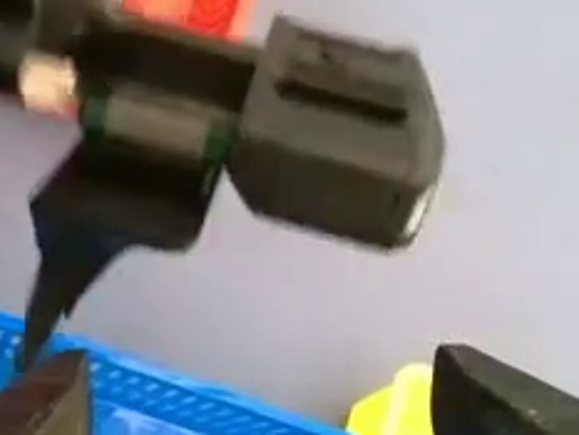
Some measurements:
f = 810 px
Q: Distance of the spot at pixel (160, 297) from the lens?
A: ~12.7 inches
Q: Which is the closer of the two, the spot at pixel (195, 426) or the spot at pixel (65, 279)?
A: the spot at pixel (65, 279)
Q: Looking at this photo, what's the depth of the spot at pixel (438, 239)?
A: ~14.8 inches
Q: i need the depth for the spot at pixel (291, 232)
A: ~13.8 inches
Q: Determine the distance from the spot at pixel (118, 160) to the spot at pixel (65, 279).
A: ~1.2 inches
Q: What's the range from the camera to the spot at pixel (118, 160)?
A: ~5.7 inches
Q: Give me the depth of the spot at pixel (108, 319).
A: ~12.3 inches
